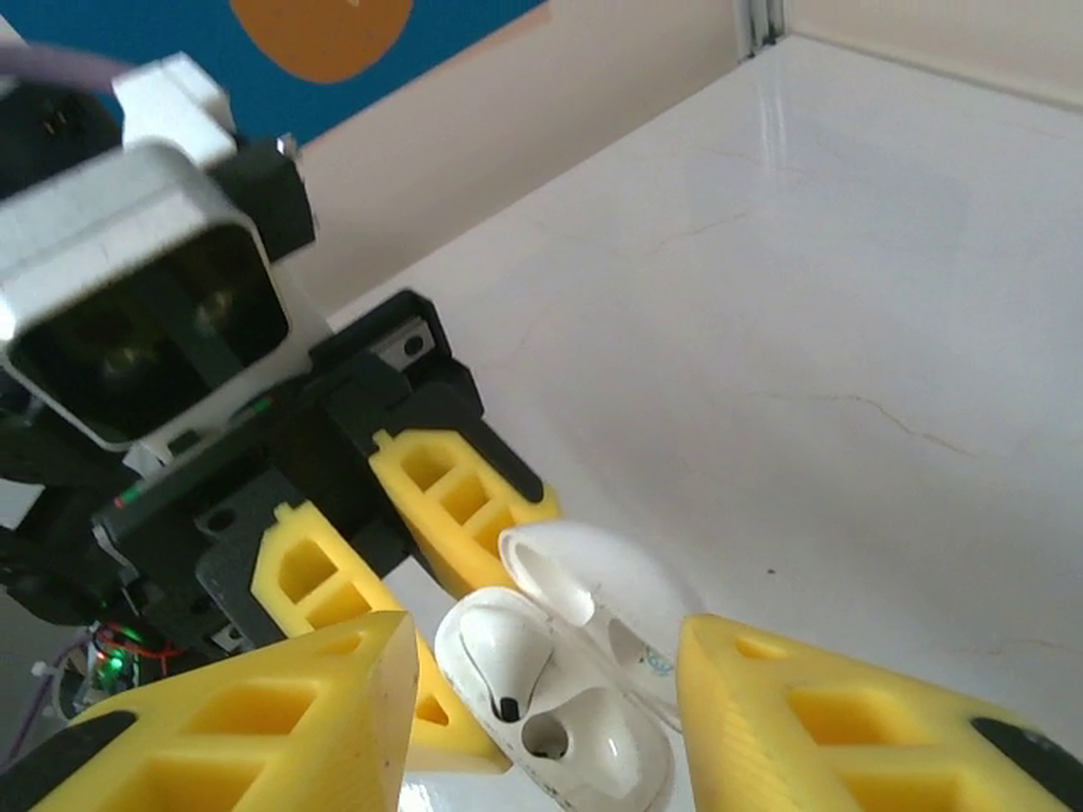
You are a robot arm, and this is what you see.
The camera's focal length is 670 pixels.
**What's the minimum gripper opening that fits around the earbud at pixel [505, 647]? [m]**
0.013 m

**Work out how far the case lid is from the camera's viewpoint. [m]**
0.110 m

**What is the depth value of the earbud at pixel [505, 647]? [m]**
0.113 m

